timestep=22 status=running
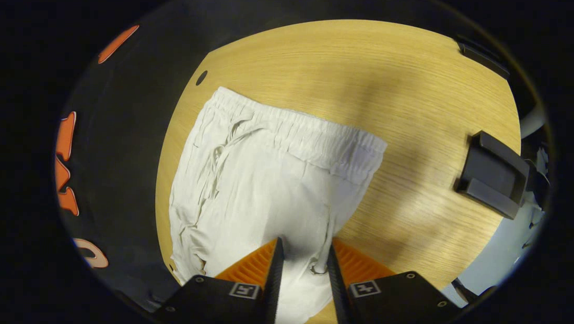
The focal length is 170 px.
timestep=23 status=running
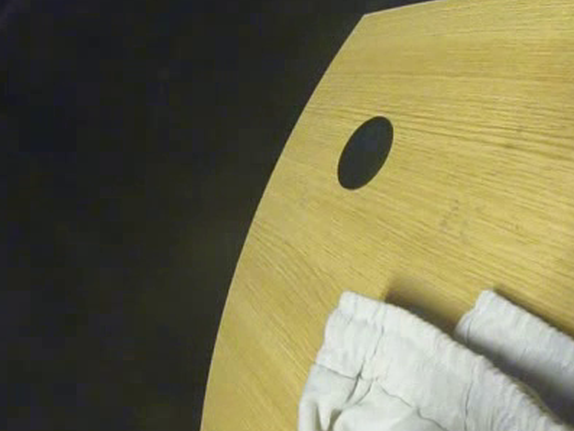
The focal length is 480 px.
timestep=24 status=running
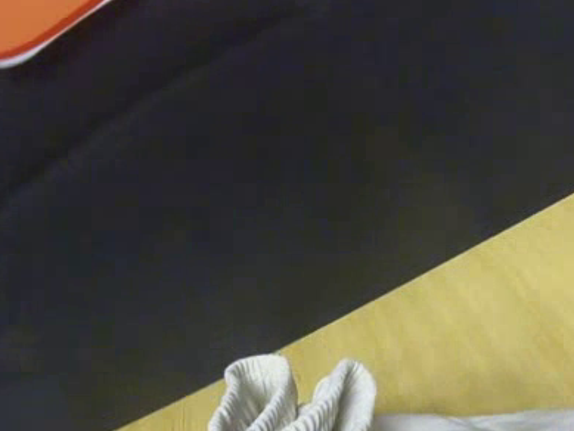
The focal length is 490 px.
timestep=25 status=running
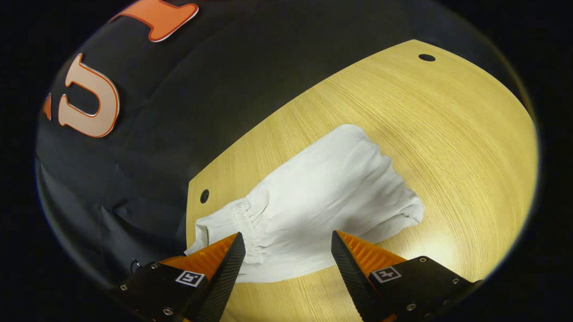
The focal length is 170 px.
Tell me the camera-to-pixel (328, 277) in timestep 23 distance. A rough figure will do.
307mm
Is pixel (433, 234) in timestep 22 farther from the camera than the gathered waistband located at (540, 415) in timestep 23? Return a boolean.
false
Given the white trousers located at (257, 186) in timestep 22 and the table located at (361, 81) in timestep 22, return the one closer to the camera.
the table
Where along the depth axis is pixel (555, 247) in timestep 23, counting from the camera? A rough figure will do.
164mm
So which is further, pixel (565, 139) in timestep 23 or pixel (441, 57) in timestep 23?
pixel (441, 57) in timestep 23
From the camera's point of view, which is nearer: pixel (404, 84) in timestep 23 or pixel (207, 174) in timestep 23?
pixel (404, 84) in timestep 23
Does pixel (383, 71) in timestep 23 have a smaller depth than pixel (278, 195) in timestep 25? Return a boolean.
false
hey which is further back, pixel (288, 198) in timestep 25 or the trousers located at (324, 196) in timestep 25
pixel (288, 198) in timestep 25
